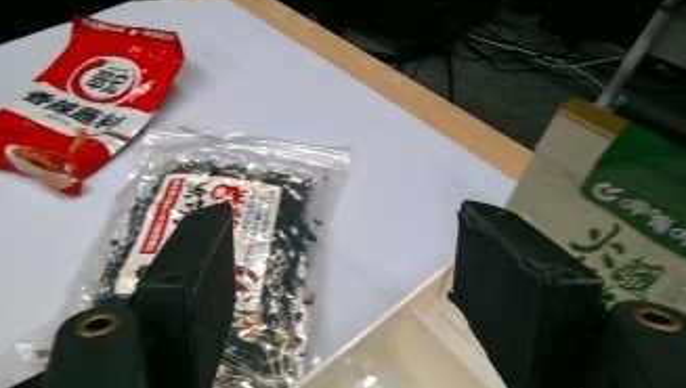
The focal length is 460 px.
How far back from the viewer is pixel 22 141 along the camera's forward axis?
0.385 metres

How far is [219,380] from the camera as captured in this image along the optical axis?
0.276 m

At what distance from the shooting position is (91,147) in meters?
0.395

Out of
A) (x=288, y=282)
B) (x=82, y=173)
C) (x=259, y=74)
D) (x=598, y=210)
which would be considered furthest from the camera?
(x=259, y=74)

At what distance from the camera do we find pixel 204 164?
39.4 centimetres

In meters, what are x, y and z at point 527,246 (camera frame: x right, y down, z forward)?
(0.032, 0.009, 0.081)

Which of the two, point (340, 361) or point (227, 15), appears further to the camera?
point (227, 15)

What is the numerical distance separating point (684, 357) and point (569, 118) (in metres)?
0.206

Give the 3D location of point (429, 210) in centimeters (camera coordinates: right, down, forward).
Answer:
(7.5, 1.5, 40.9)

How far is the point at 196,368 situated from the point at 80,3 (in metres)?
1.267

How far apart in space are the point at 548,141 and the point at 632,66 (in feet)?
4.993

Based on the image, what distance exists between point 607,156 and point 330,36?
17.82 inches

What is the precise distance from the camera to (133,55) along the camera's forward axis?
478mm

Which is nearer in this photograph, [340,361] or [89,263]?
[340,361]

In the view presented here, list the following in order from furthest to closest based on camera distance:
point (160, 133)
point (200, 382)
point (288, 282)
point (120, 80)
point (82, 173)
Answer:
point (120, 80), point (160, 133), point (82, 173), point (288, 282), point (200, 382)

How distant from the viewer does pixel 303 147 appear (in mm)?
432

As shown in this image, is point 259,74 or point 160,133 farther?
point 259,74

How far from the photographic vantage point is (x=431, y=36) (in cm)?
173.1

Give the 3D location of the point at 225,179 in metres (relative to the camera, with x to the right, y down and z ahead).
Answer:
(-0.100, -0.012, 0.380)

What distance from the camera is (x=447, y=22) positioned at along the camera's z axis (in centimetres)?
174.6

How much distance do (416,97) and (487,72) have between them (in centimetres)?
139.2

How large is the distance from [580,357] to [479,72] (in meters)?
1.858

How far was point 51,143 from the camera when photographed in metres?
0.392
